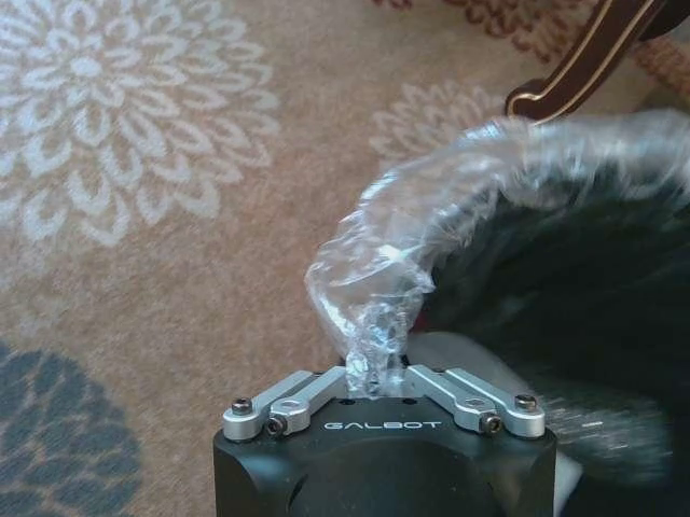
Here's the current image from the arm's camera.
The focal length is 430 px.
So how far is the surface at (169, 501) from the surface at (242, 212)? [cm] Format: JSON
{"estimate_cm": 28.4}
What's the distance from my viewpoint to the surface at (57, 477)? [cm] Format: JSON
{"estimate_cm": 31.9}
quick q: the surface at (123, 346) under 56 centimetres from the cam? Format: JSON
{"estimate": true}
